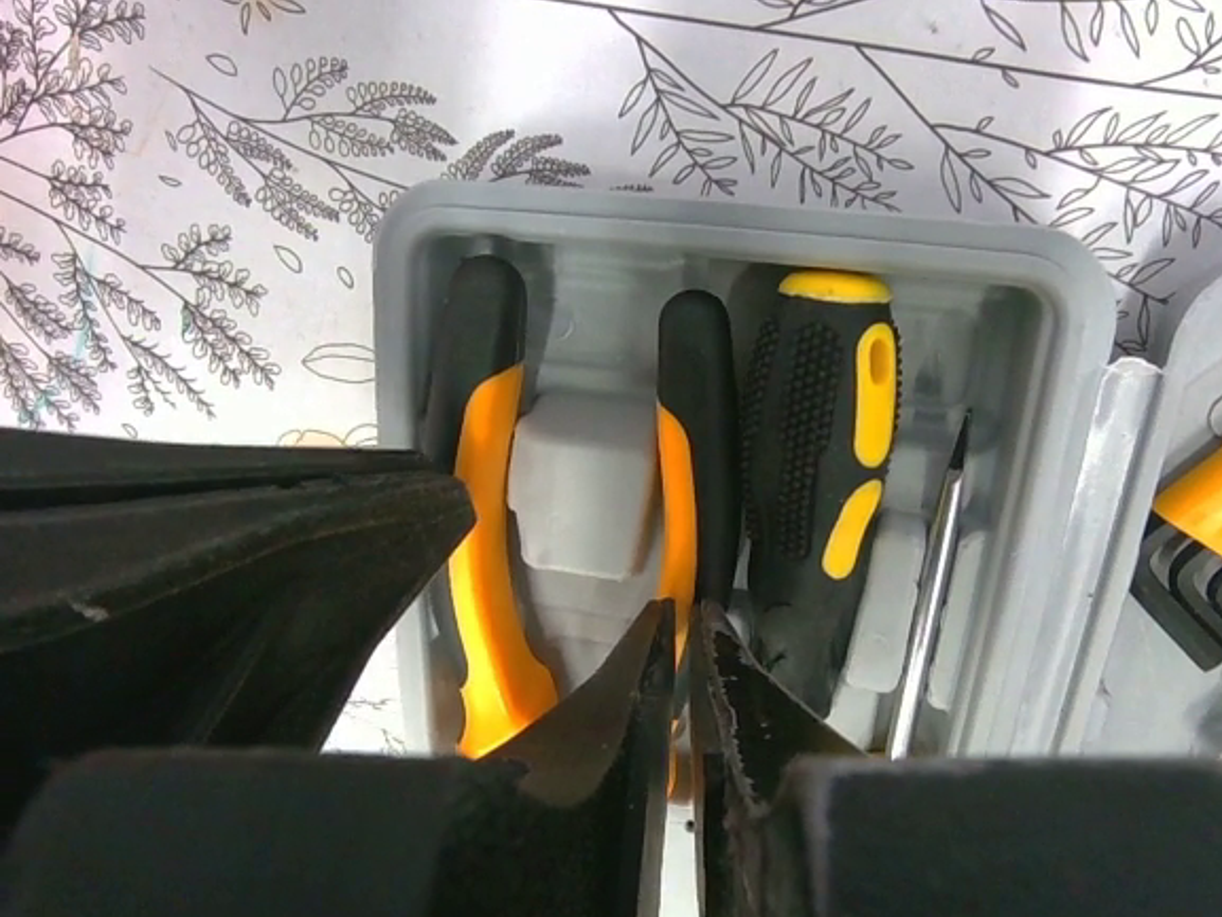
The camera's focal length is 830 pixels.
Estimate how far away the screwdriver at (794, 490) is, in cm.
13.5
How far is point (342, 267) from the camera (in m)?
0.17
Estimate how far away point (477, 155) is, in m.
0.15
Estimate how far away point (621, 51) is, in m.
0.14
